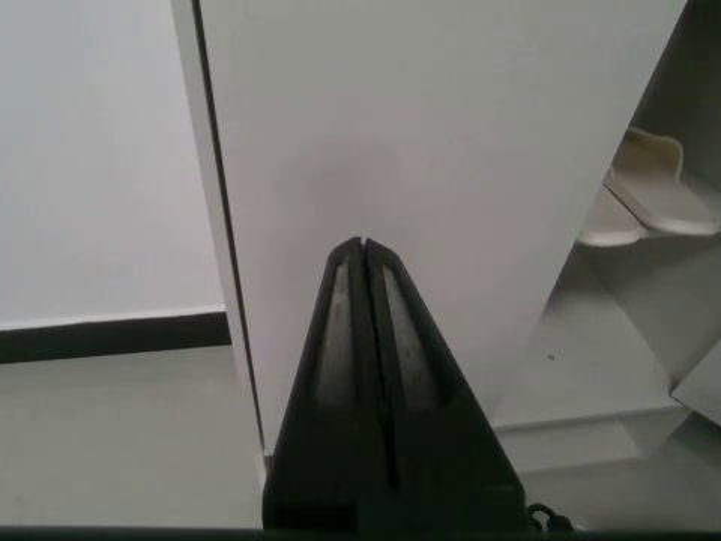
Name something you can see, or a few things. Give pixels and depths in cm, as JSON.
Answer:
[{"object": "white slippers", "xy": [649, 196], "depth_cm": 48.5}]

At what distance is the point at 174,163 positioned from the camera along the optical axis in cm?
55.2

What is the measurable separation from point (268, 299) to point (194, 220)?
0.334 m

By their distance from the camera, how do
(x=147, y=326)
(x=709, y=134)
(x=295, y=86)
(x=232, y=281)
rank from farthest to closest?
(x=147, y=326) → (x=709, y=134) → (x=232, y=281) → (x=295, y=86)

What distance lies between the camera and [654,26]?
10.14 inches

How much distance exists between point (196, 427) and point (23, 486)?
222 mm

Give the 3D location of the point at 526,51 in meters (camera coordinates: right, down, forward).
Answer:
(0.081, -0.108, 0.250)

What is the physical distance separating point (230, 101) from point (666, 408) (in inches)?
23.18

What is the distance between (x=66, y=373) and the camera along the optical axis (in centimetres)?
69.6

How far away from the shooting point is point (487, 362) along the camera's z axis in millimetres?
438

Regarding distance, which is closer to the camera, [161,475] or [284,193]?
[284,193]

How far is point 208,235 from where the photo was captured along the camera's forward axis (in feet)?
2.054

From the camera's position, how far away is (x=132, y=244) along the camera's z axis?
0.615 m

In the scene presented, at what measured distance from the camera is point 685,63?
561 mm

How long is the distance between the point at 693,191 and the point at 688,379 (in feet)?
0.675

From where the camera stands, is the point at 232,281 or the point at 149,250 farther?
the point at 149,250

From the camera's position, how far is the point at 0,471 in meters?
0.596

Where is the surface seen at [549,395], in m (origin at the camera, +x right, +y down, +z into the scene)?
(0.216, 0.145, 0.583)
